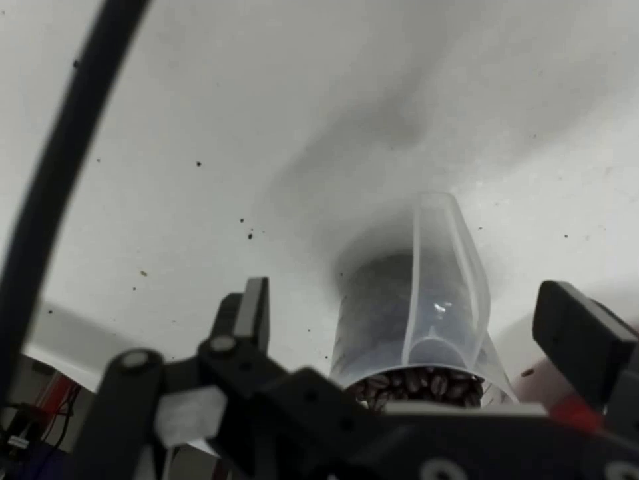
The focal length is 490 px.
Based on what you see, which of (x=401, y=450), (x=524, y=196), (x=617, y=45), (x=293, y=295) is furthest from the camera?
(x=293, y=295)

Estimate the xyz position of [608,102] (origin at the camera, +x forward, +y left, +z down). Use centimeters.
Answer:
(21.2, -12.3, -5.9)

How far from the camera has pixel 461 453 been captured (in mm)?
86

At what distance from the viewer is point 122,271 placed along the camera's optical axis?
0.918 ft

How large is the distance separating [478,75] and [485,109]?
16 mm

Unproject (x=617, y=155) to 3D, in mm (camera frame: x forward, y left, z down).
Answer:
(225, -135, -38)

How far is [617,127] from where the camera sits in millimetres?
218

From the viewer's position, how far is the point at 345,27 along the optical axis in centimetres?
20.1

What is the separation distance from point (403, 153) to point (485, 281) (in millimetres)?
87

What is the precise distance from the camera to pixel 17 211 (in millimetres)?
259

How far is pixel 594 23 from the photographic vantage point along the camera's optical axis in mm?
196

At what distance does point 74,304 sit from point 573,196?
28.5 cm

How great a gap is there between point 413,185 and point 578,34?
9.0cm

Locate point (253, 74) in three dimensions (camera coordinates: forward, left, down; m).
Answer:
(0.213, 0.029, -0.072)

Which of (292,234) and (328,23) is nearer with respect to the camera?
(328,23)

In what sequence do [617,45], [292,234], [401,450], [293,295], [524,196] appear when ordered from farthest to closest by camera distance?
[293,295] → [292,234] → [524,196] → [617,45] → [401,450]

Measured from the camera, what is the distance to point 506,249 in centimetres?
25.8

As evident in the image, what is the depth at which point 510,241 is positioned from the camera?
25.4 cm

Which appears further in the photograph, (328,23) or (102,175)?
(102,175)

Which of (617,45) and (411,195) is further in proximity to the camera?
(411,195)

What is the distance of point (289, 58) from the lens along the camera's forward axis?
0.208 meters

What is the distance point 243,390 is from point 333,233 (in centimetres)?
16.3

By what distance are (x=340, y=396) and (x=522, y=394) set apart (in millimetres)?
271
